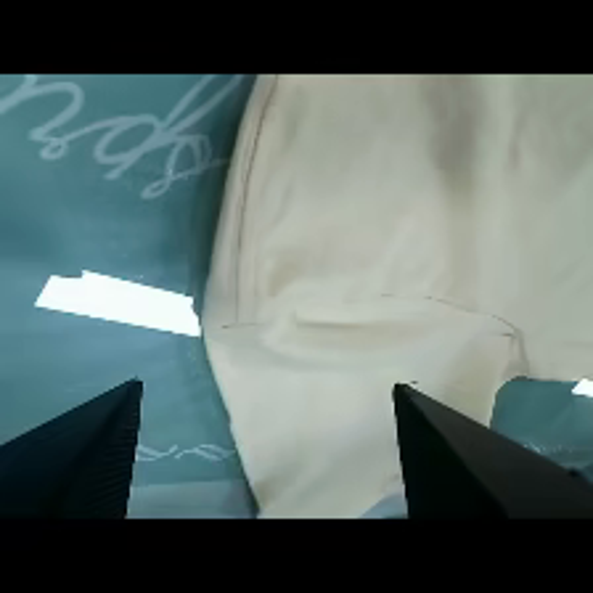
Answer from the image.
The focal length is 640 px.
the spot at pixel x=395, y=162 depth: 20.7 centimeters.
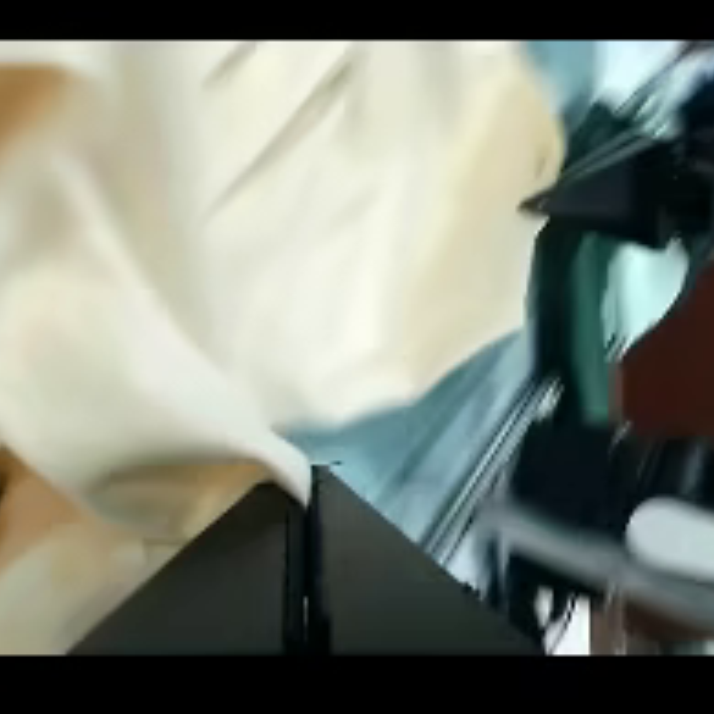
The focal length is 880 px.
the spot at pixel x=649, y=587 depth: 55.1 centimeters.
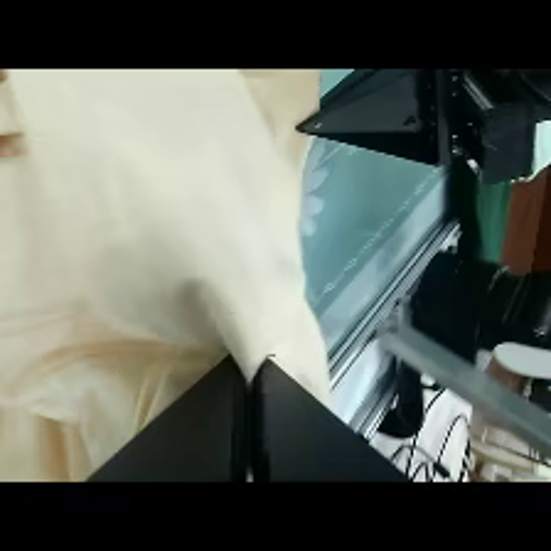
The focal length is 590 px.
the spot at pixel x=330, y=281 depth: 48.9 centimeters.
